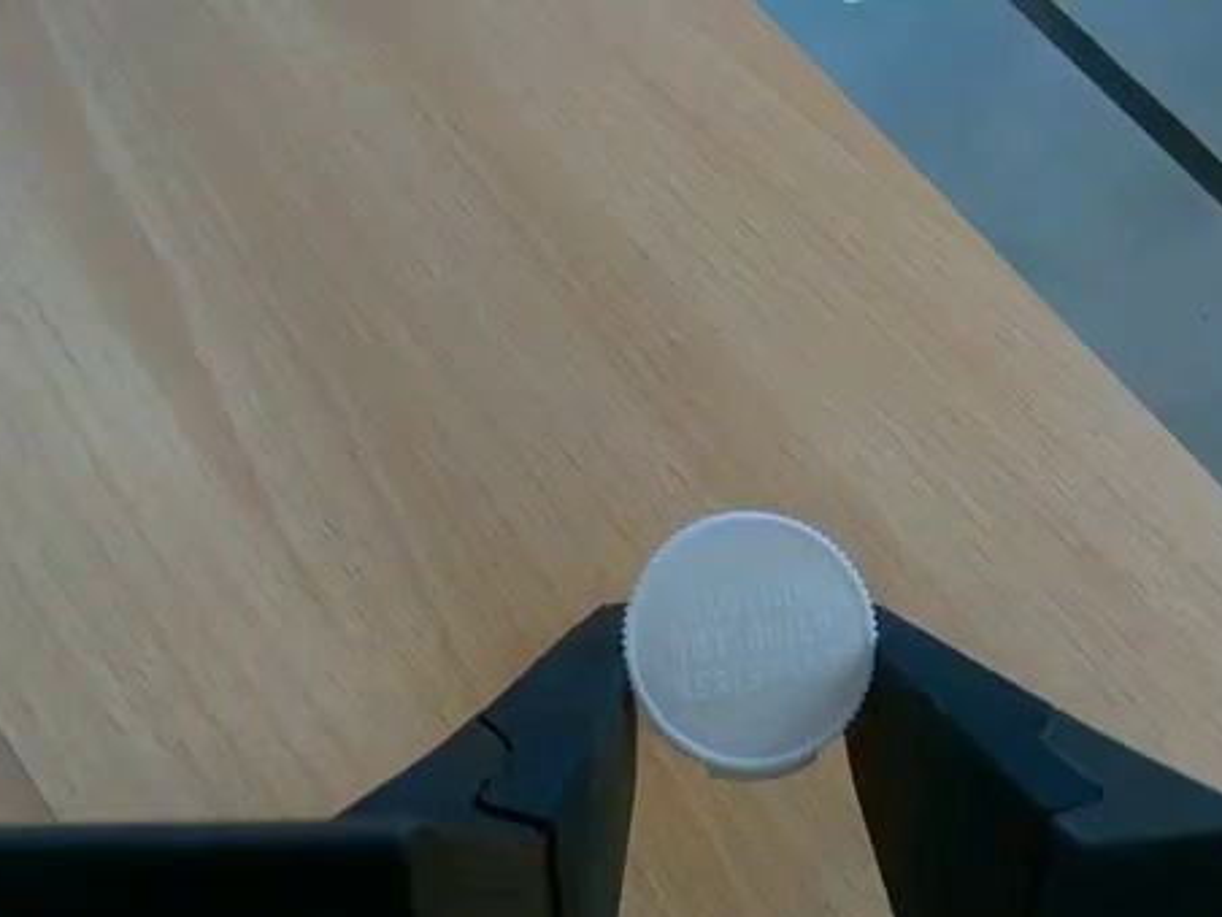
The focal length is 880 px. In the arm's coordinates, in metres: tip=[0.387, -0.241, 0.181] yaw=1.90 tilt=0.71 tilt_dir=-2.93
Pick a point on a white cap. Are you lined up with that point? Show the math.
White cap: at (747, 612)
Going straight down, the gripper lands at: (751, 638)
Offset right in the picture: about -0.003 m
Offset up in the picture: about -0.001 m
Picture right, in the arm's axes = (cos(yaw), sin(yaw)) = (cos(1.90), sin(1.90)) = (-0.323, 0.946)
Picture up, in the arm's axes = (-sin(yaw), cos(yaw)) = (-0.946, -0.323)
Move = offset right * picture right + offset up * picture up = -0.003 * (-0.323, 0.946) + (-0.001) * (-0.946, -0.323) = (0.002, -0.003) m
Goal = tip + move = (0.387, -0.241) + (0.002, -0.003) = (0.389, -0.244) m
Length of the move = sqrt(0.002^2 + (-0.003)^2) = 0.004 m
Lined up (within 0.02 m)? 0.004 < 0.02, so yes
